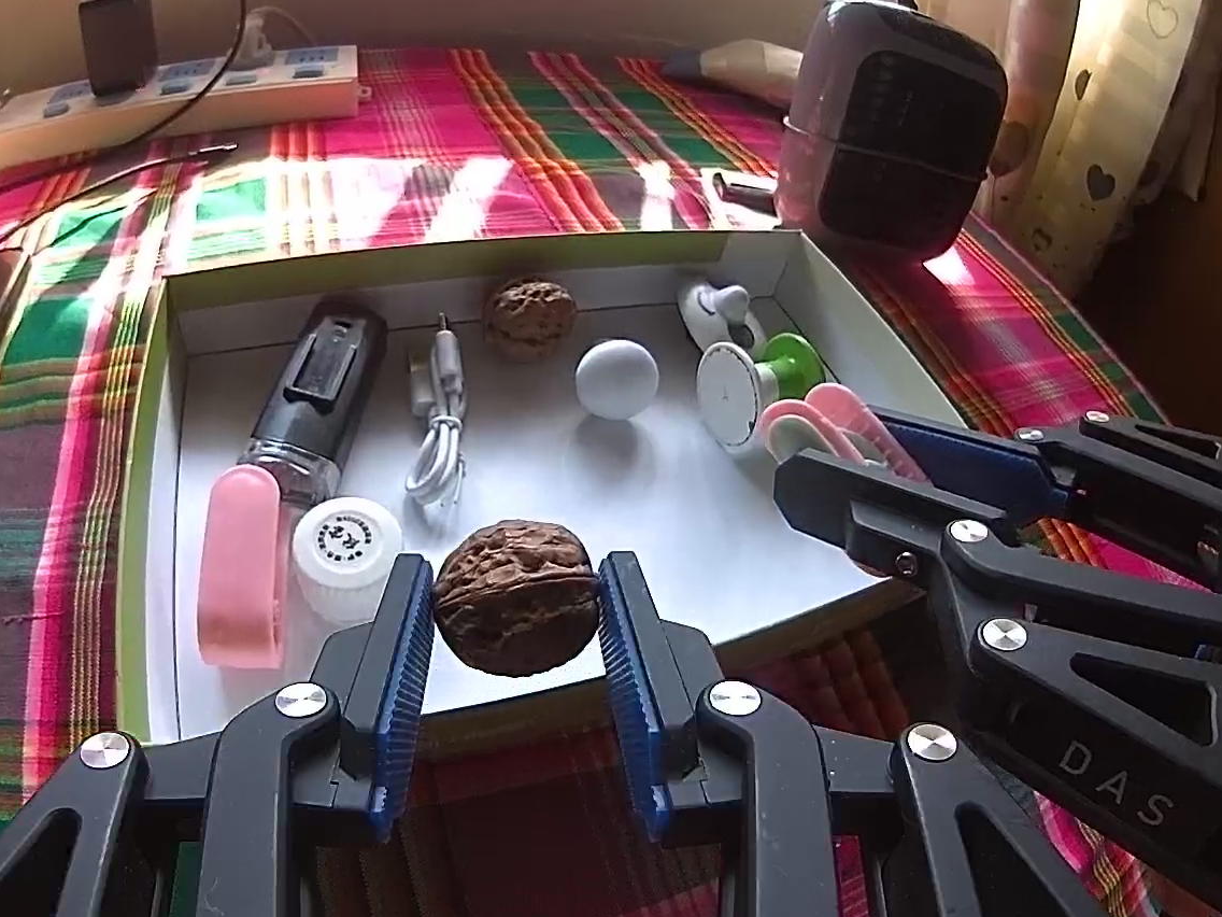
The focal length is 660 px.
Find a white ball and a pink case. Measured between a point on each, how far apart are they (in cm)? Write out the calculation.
White ball: pixel (616, 378), depth ≈ 19.8 cm
Pink case: pixel (242, 566), depth ≈ 13.6 cm
Difference across the image ≈ 10.1 cm
Depth difference = 19.8 - 13.6 = 6.2 cm
Total distance = √(difference across the image² + depth difference²) = √(10.1² + 6.2²) = 11.9 cm
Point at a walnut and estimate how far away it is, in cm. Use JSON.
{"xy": [516, 609], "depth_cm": 10.7}
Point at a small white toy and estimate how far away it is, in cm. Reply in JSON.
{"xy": [713, 309], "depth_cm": 22.0}
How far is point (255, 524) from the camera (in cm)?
14.3
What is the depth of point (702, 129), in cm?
40.6
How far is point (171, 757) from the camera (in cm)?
6.8
